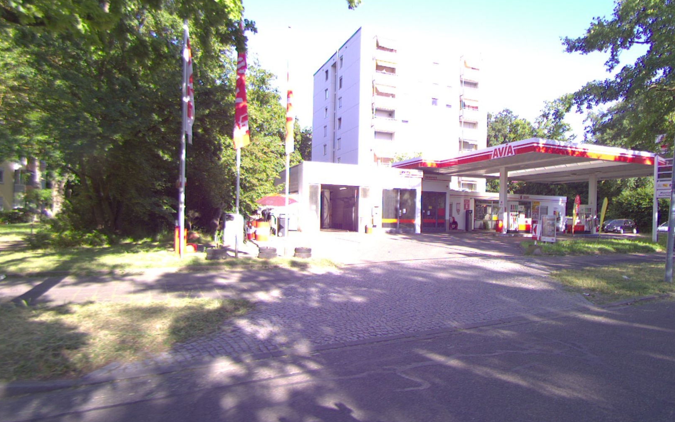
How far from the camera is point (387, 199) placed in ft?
126

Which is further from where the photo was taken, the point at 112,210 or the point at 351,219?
the point at 351,219

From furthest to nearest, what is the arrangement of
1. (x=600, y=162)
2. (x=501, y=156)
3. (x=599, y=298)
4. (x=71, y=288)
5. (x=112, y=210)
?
(x=600, y=162), (x=501, y=156), (x=112, y=210), (x=599, y=298), (x=71, y=288)

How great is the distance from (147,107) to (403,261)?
11198 millimetres

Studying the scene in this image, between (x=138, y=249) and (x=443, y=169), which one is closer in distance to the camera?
(x=138, y=249)

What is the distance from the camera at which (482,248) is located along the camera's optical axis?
17.8 metres

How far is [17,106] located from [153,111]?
763cm

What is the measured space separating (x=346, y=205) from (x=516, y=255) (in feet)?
56.2

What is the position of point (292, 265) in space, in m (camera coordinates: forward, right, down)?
(11.96, -1.28, 1.50)

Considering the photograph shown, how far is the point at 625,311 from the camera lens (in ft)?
23.7

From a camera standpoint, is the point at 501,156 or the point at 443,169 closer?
the point at 501,156

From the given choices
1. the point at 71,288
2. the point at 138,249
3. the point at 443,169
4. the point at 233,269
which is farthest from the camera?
the point at 443,169

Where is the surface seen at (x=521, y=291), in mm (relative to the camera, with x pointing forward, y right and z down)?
(8946, 4114, 1719)

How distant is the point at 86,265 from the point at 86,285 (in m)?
1.91

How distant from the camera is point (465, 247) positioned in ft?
59.2

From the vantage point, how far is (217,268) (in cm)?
1091

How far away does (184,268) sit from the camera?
10.8 metres

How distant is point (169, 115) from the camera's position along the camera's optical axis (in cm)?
1539

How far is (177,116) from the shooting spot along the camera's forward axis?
43.7 ft

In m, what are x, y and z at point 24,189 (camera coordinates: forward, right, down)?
(36.70, -26.45, -1.77)

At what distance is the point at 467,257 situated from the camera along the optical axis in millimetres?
14340

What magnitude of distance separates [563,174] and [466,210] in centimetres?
849

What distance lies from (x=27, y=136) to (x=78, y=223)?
14.8 feet
